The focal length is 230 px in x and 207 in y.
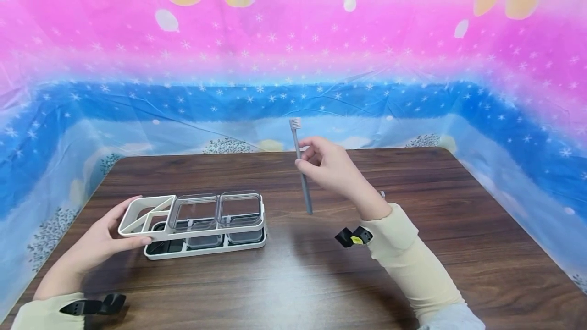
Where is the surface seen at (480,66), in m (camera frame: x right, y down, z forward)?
(0.489, -0.298, 0.614)

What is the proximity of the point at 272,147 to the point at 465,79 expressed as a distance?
58.6 cm

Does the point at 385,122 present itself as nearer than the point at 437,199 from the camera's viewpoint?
No

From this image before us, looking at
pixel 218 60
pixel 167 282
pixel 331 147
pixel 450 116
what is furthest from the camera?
pixel 450 116

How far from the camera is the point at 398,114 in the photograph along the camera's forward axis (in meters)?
0.654

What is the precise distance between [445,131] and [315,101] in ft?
1.510

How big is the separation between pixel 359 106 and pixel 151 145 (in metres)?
0.581

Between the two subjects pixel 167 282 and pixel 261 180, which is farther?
pixel 261 180

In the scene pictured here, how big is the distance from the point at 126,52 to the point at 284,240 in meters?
0.536

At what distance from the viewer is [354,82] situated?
59.1 cm

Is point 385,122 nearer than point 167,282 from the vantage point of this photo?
No

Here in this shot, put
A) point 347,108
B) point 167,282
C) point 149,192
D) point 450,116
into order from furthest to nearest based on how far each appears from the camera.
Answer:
point 450,116, point 347,108, point 149,192, point 167,282

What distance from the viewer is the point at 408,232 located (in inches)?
12.32

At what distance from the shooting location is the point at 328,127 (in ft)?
2.192

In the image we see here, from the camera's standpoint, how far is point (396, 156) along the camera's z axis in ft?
2.352

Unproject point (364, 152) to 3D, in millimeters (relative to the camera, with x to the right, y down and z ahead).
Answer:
(211, -47, 722)

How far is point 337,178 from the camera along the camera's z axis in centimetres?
31.9

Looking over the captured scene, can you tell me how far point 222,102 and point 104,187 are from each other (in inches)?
14.73

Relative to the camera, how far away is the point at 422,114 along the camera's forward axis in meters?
0.665

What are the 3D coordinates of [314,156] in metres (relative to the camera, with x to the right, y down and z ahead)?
(0.029, -0.018, 0.382)

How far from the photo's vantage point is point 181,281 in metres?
0.408

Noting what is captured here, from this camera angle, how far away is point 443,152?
763 mm

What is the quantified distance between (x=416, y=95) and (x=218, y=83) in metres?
0.510
